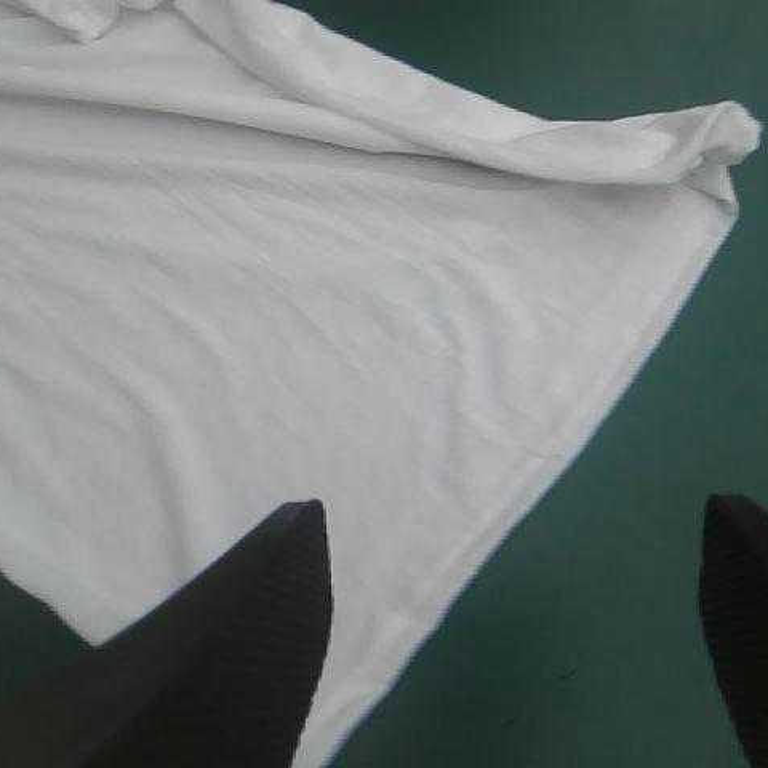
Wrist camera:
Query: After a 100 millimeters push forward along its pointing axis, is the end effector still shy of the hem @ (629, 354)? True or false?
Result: True.
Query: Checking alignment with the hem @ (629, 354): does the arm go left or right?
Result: Right.
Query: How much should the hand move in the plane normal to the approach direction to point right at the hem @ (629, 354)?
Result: Right 65 millimeters; down 75 millimeters.
